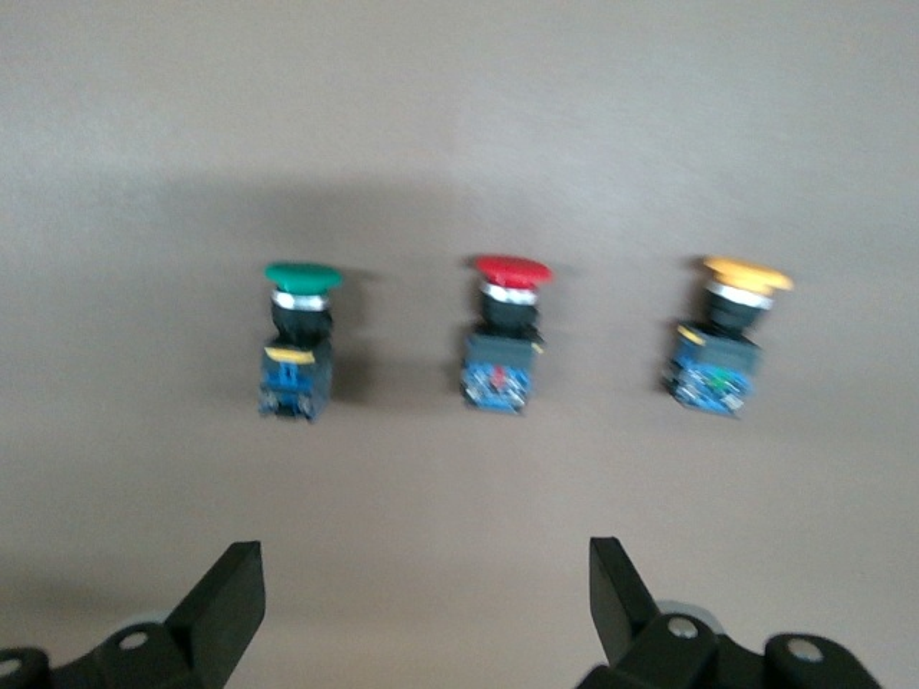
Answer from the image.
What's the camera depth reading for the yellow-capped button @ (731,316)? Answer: 0.28 meters.
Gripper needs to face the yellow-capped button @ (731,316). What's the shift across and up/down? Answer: 0.15 meters to the right, 0.06 meters up.
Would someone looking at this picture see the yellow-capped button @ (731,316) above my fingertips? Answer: Yes.
